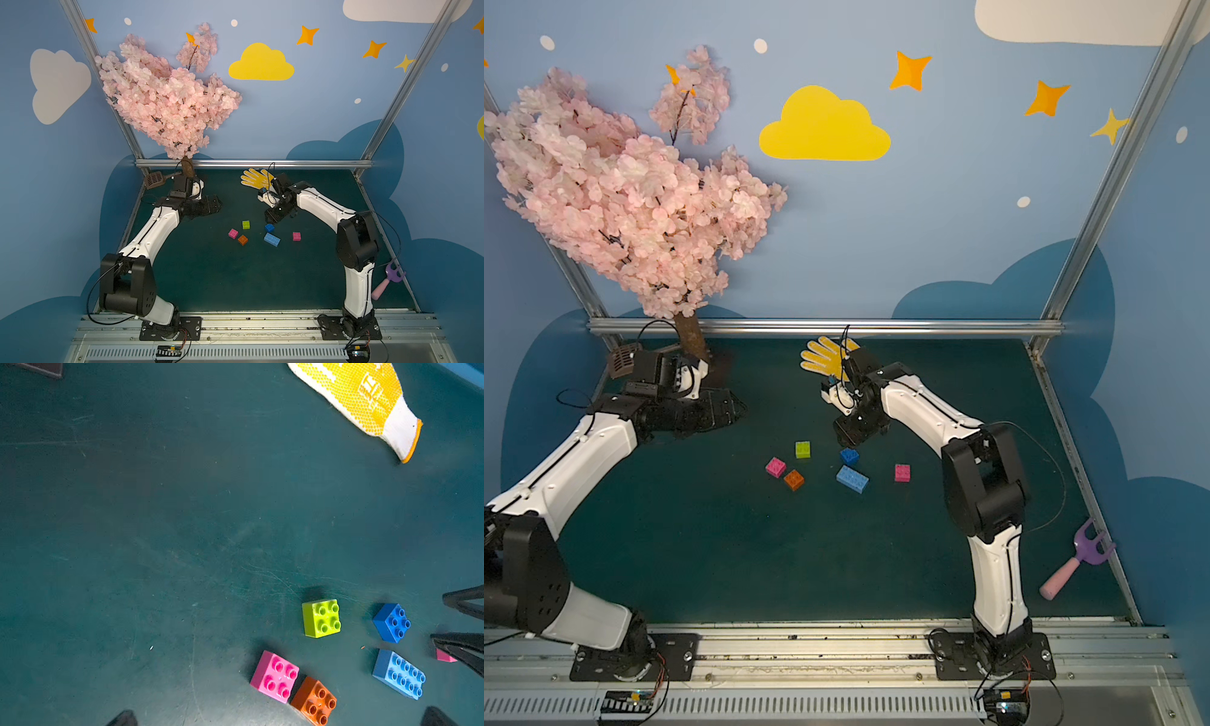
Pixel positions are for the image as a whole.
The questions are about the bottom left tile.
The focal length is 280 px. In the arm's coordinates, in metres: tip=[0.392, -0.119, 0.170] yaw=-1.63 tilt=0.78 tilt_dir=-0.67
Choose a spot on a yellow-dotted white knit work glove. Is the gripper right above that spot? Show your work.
Yellow-dotted white knit work glove: pixel (349, 368)
Where the gripper would land: (186, 633)
Gap right in the image ≈ 0.169 m
Gap up in the image ≈ 0.274 m
Image right, in the arm's axes = (cos(yaw), sin(yaw)) = (cos(-1.63), sin(-1.63)) = (-0.059, -0.998)
Image up, in the arm's axes = (-sin(yaw), cos(yaw)) = (0.998, -0.059)
Move = gap right × image right + gap up × image up = 0.169 × (-0.059, -0.998) + 0.274 × (0.998, -0.059) = (0.263, -0.185) m
New position = tip + move = (0.392, -0.119) + (0.263, -0.185) = (0.655, -0.304) m
Distance to move = √(0.263² + (-0.185)²) = 0.322 m
Lined up (within 0.02 m)? 0.322 ≥ 0.02, so no
